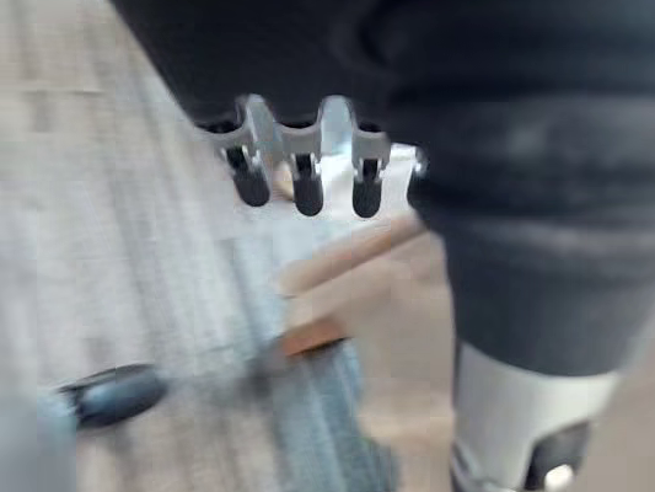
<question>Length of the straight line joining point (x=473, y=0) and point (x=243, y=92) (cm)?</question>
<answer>5.6</answer>
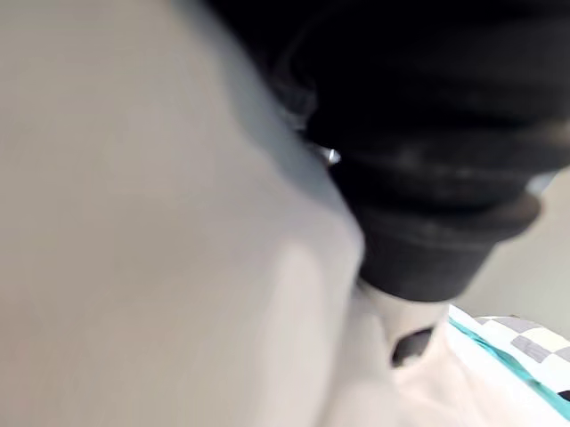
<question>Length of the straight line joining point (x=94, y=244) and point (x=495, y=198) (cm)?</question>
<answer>7.3</answer>
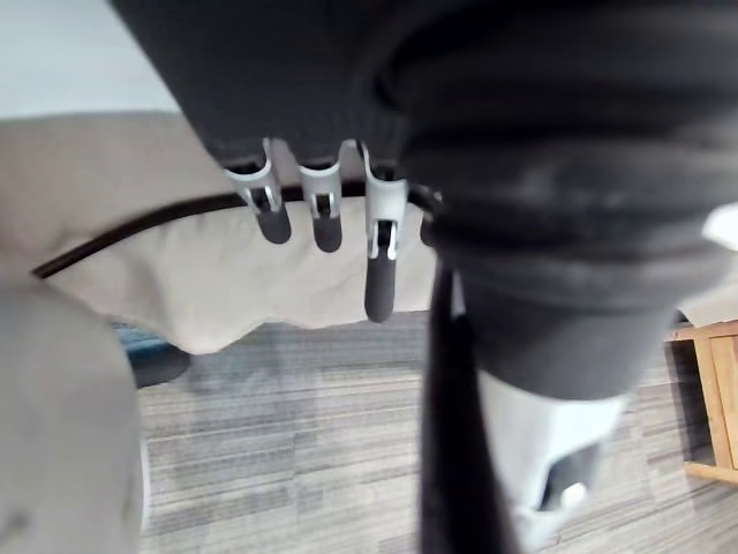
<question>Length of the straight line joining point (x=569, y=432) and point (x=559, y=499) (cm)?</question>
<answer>1.7</answer>
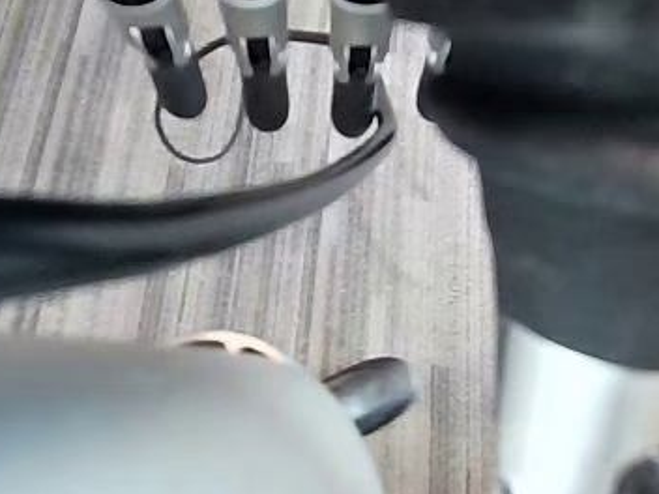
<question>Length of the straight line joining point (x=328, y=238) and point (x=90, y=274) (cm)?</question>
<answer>48.1</answer>
